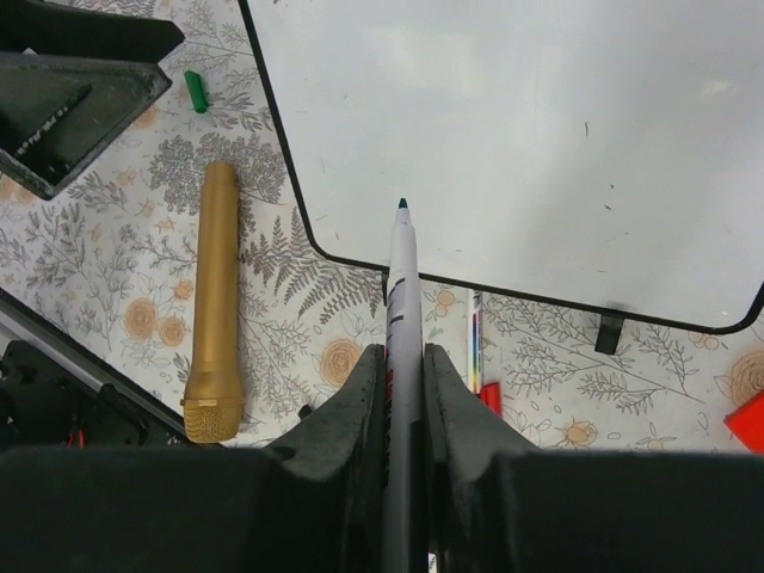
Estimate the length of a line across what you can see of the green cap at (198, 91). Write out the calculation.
True size ≈ 4.3 cm
Edges: (192, 70), (204, 113)
Size in pixels = √((204 − 192)² + (113 − 70)²) = 45 px
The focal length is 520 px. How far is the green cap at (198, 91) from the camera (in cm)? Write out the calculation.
Depth = focal length × true size / size in pixels = 520 × 4.3 / 45 = 49.7 cm
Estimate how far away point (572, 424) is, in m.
0.35
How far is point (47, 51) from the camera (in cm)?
31.4
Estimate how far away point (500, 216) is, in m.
0.31
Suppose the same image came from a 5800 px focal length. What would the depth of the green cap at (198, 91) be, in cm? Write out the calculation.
Depth = focal length × true size / size in pixels = 5800 × 4.3 / 45 = 554.2 cm
